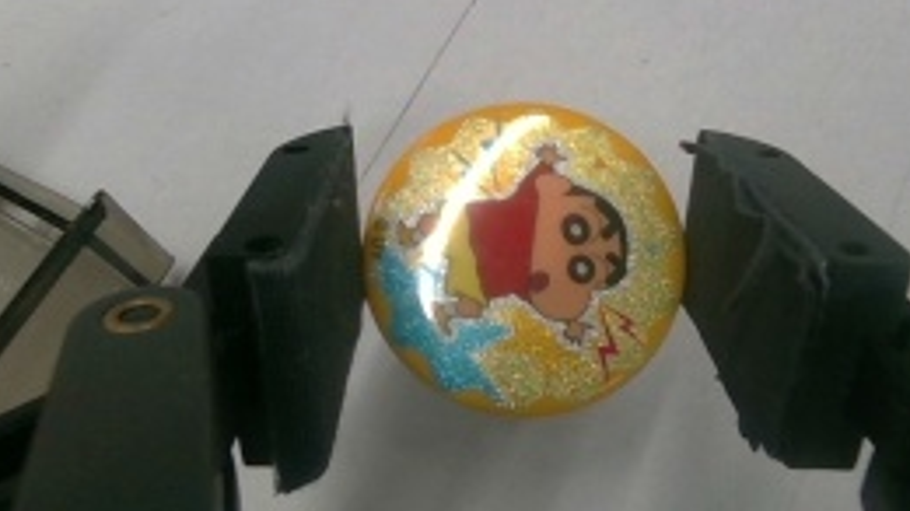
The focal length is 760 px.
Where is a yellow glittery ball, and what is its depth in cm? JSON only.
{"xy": [526, 264], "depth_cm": 9.3}
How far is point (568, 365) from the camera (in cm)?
9.1
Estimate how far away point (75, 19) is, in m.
0.151
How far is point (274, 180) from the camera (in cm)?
9.2
